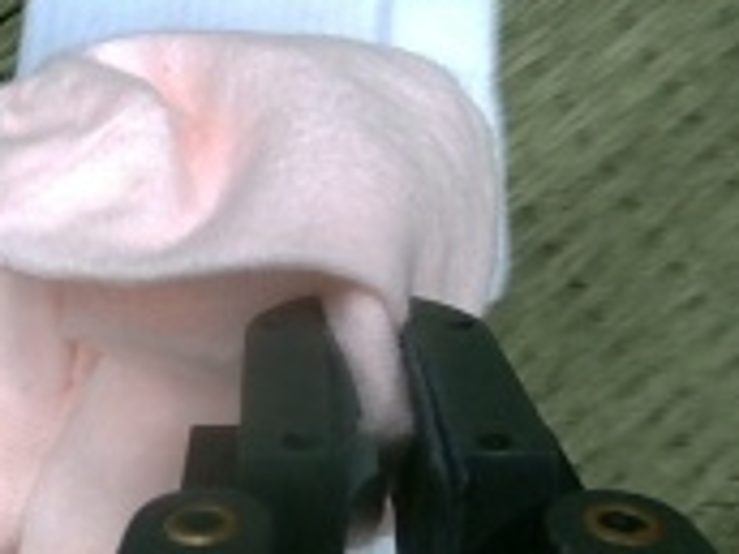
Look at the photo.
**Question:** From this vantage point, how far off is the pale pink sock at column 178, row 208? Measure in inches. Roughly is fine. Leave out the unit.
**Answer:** 5

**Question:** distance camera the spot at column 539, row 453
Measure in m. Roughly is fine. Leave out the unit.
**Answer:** 0.08

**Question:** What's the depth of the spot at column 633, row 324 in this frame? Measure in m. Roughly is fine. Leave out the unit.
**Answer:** 0.22

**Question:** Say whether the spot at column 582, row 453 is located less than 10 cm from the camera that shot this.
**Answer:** No

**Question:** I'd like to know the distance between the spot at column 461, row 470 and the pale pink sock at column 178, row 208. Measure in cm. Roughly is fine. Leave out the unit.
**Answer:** 6

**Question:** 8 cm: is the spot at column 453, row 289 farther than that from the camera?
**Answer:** Yes

